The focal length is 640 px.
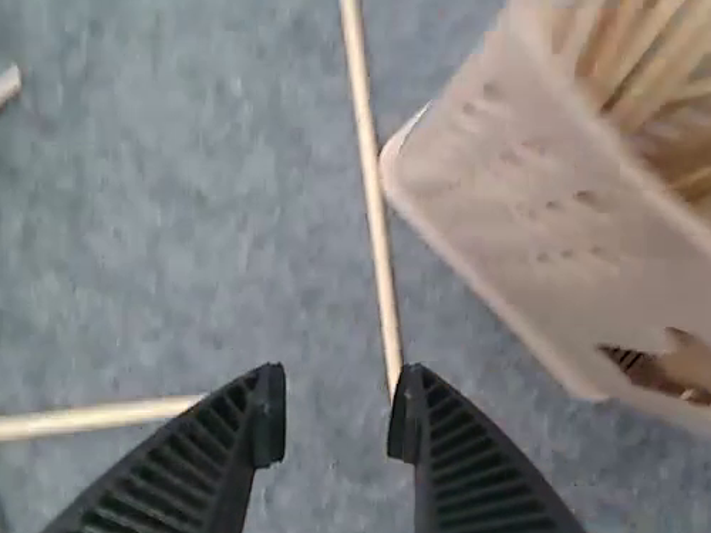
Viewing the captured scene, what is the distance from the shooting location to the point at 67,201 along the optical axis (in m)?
0.243

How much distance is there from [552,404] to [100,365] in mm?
180

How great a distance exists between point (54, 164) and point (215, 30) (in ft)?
0.264

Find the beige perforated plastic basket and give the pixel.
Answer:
(538, 211)

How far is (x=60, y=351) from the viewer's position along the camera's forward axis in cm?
24.3

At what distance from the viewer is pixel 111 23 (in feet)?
0.807

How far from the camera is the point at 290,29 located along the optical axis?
0.253 metres

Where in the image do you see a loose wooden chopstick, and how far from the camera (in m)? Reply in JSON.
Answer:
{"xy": [370, 182], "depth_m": 0.256}

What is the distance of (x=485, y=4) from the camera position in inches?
10.37

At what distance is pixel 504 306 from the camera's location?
0.847 feet

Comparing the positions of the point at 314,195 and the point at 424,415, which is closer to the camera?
the point at 424,415

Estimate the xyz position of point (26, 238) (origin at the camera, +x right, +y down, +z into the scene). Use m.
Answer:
(-0.126, -0.011, 0.242)

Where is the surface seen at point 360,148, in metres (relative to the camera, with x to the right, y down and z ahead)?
(0.002, -0.047, 0.256)

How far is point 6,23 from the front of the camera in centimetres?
24.1

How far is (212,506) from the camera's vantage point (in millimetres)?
91

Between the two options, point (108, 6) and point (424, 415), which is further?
point (108, 6)

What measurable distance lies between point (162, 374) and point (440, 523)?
17.9 centimetres
